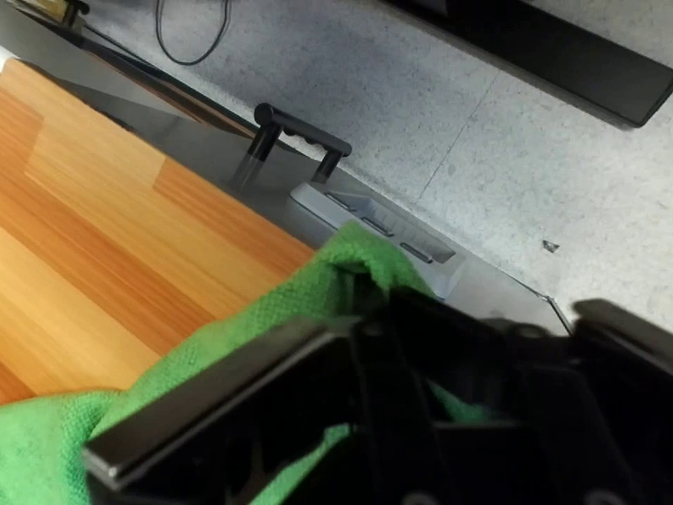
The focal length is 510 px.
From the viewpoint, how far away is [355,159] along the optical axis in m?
0.788

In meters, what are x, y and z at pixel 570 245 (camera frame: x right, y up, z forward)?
(0.310, 0.009, 0.707)

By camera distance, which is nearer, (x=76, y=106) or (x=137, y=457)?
(x=137, y=457)

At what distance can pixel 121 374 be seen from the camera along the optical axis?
0.225 metres

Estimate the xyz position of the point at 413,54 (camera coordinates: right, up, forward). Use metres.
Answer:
(0.110, 0.285, 0.747)

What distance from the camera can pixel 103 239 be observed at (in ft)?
0.743

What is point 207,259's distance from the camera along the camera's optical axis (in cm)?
21.0

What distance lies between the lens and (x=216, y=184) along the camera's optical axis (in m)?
0.214

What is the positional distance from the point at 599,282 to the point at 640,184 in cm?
13.3

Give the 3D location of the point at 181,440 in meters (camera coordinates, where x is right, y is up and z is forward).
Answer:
(-0.026, -0.031, 0.084)

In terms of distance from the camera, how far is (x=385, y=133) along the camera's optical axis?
77.0 cm

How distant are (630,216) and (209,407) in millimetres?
717

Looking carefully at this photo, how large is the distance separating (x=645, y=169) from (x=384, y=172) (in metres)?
0.332

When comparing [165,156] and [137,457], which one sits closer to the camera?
[137,457]

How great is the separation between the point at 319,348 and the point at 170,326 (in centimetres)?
12.5

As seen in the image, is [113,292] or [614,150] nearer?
[113,292]

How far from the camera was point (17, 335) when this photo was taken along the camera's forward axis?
245mm

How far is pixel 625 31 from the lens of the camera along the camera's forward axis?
0.665 m

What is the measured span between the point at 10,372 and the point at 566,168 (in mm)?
671

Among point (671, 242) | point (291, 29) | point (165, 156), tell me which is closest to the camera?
point (165, 156)

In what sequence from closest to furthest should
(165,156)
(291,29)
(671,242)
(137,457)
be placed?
(137,457) → (165,156) → (671,242) → (291,29)

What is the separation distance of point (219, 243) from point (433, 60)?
0.624 m

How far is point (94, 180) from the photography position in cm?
22.7
